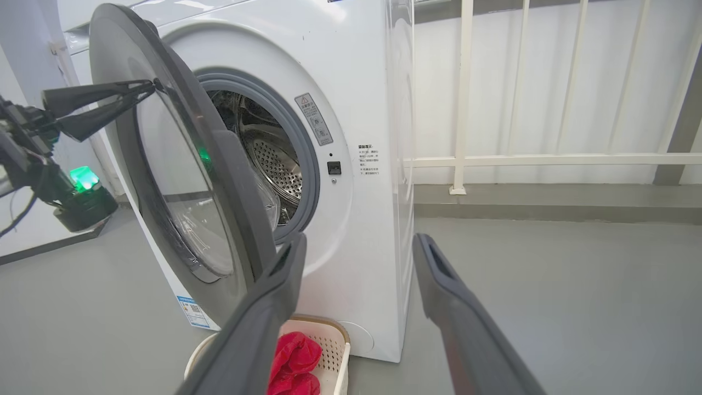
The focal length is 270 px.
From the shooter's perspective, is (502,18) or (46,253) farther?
(46,253)

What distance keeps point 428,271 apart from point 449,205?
49.44 inches

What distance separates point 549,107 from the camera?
3.824 ft

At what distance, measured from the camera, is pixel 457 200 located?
1274 millimetres

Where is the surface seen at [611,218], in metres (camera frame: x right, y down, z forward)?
(1.088, -0.005, 1.071)

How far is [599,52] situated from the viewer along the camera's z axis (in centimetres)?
103.0

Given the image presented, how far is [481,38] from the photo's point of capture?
3.723 feet

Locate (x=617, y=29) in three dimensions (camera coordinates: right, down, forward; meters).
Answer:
(1.057, -0.748, 0.979)

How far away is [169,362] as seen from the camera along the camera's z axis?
71.6cm

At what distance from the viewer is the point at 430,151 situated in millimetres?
1373

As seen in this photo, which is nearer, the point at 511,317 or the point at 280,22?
the point at 280,22

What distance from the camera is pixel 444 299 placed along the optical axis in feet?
0.25

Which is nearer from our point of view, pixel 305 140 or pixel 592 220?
pixel 305 140

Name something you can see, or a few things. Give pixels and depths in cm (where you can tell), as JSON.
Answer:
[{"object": "steel drum", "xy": [275, 159], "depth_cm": 90.5}, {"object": "washing machine", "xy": [373, 82], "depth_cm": 36.5}, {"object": "red clothes", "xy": [293, 362], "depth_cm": 53.6}, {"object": "basket", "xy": [340, 351]}, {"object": "white railing", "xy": [464, 109], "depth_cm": 117.5}]

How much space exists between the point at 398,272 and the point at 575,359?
47.7 cm

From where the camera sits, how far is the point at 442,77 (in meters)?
1.22

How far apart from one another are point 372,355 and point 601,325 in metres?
0.60

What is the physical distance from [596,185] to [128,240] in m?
2.48
